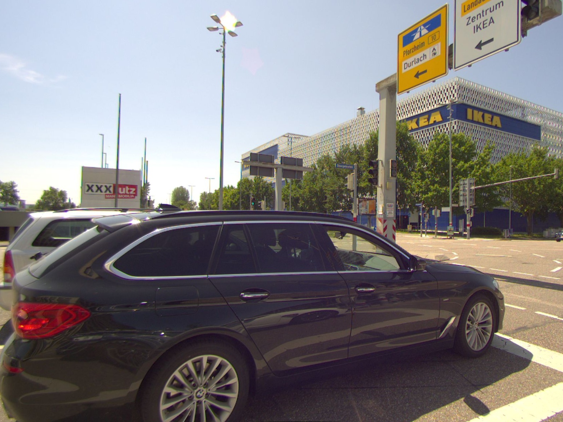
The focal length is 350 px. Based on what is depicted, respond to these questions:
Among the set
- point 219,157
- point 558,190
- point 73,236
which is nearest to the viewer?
point 73,236

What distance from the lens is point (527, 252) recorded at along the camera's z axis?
14445 millimetres

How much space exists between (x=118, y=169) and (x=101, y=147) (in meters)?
27.6

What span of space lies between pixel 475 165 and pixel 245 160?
114ft

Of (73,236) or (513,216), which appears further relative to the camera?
(513,216)

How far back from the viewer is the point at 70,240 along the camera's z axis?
7.77 ft

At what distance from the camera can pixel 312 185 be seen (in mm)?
79490

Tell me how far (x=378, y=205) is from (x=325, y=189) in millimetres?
62477

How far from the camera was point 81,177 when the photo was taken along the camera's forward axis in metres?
33.4

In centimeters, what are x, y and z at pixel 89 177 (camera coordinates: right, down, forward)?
(-1784, -298, 3362)

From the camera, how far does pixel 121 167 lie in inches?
1362

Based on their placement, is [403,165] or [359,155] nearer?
[403,165]

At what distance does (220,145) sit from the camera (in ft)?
77.4

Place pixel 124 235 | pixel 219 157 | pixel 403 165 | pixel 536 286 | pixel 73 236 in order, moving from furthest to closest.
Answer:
pixel 403 165 > pixel 219 157 > pixel 536 286 > pixel 73 236 > pixel 124 235

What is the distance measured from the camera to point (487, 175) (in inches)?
1955

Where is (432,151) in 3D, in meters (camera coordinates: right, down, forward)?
(23.38, -8.86, 52.35)

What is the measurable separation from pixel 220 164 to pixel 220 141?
1.46 m

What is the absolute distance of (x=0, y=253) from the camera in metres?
4.21

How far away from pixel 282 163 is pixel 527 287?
2279 cm

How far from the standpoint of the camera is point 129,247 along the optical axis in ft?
7.38

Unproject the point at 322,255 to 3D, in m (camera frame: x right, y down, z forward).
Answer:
(0.52, 0.53, 4.28)

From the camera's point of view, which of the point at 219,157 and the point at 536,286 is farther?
the point at 219,157

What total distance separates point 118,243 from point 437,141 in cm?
5701
